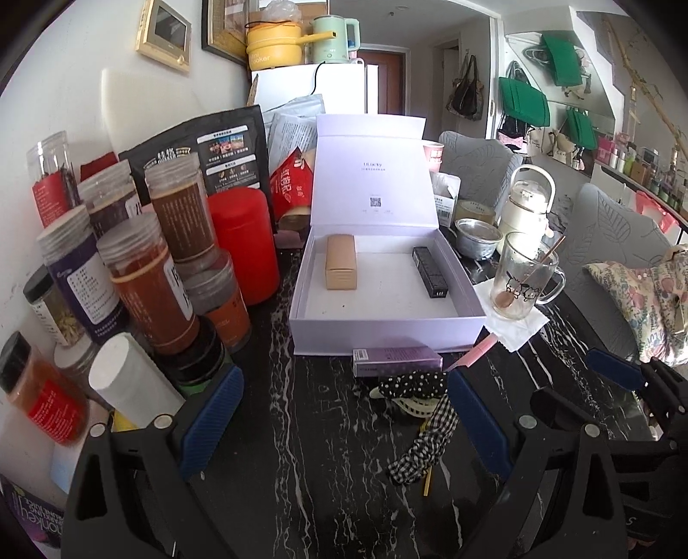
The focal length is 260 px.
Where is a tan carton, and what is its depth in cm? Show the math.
Pixel: (341, 266)
Edge pixels: (325, 262), (356, 262)
Apparent span = 356 - 325 = 31 px
Actual span ≈ 4.4 cm
Depth = focal length * actual span / apparent span = 260 * 4.4 / 31 = 36.9 cm
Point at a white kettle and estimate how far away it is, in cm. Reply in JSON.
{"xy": [526, 206], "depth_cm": 37.5}
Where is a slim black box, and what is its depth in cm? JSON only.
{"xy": [428, 271], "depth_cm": 39.4}
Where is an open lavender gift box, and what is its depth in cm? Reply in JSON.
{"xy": [387, 333], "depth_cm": 28.0}
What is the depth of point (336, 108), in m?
0.882
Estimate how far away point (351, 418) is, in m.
0.242
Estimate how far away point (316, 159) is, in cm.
47.1
